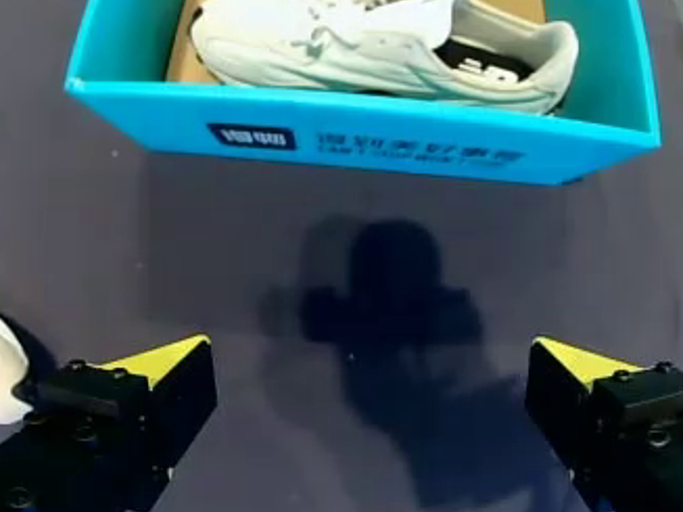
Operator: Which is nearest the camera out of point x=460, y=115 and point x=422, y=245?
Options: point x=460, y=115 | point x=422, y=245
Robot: point x=460, y=115
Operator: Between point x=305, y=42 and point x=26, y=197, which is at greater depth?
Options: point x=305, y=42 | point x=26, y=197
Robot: point x=26, y=197
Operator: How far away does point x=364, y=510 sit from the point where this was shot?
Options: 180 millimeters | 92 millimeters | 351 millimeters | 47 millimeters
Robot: 351 millimeters
